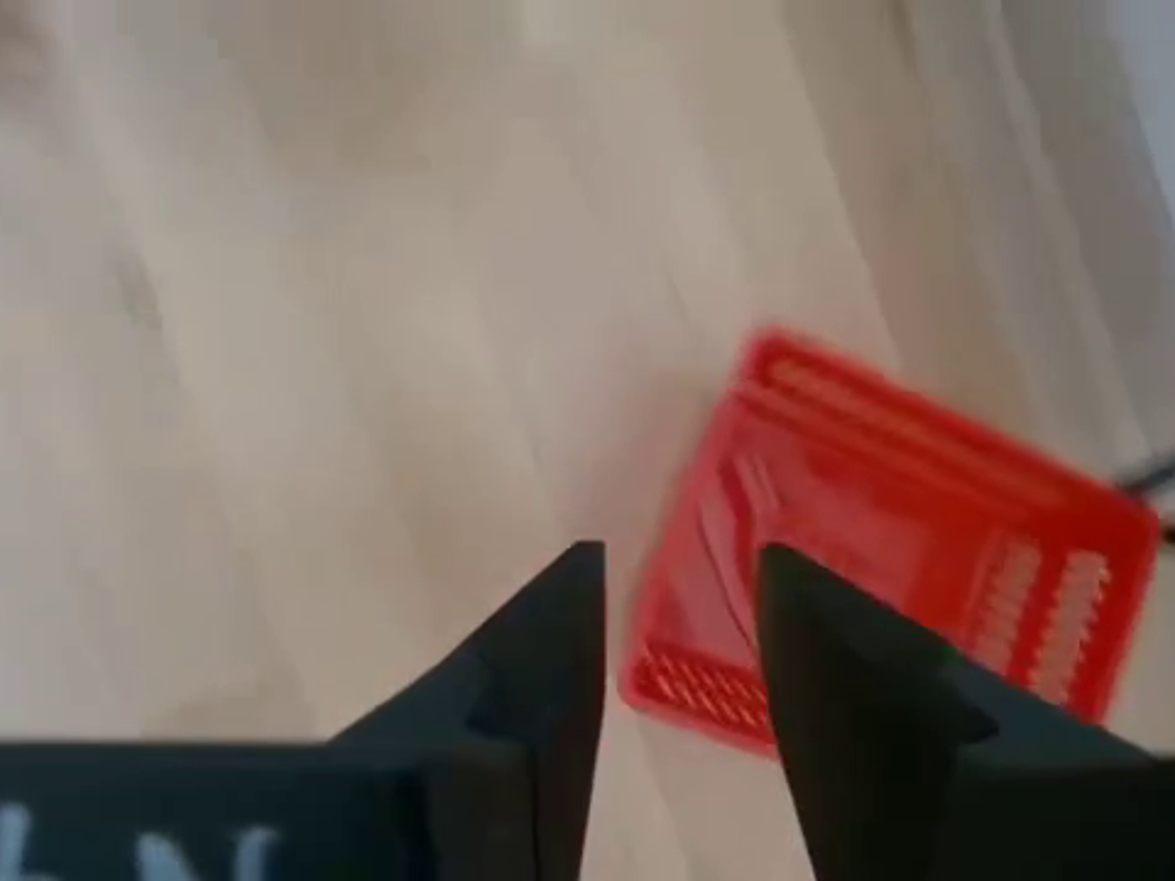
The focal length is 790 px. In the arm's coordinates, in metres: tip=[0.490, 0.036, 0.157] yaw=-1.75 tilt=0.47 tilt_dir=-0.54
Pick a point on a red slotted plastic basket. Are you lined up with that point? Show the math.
Red slotted plastic basket: pixel (882, 568)
Spot straight below the gripper: (556, 529)
Gap right in the image: about 0.122 m
Gap up in the image: about -0.016 m
Image right, in the arm's axes = (cos(yaw), sin(yaw)) = (cos(-1.75), sin(-1.75)) = (-0.178, -0.984)
Image up, in the arm's axes = (-sin(yaw), cos(yaw)) = (0.984, -0.178)
Move = gap right * image right + gap up * image up = 0.122 * (-0.178, -0.984) + (-0.016) * (0.984, -0.178) = (-0.037, -0.117) m
Goal = tip + move = (0.490, 0.036) + (-0.037, -0.117) = (0.453, -0.081) m
Length of the move = sqrt((-0.037)^2 + (-0.117)^2) = 0.123 m
Lined up (within 0.02 m)? 0.123 >= 0.02, so no
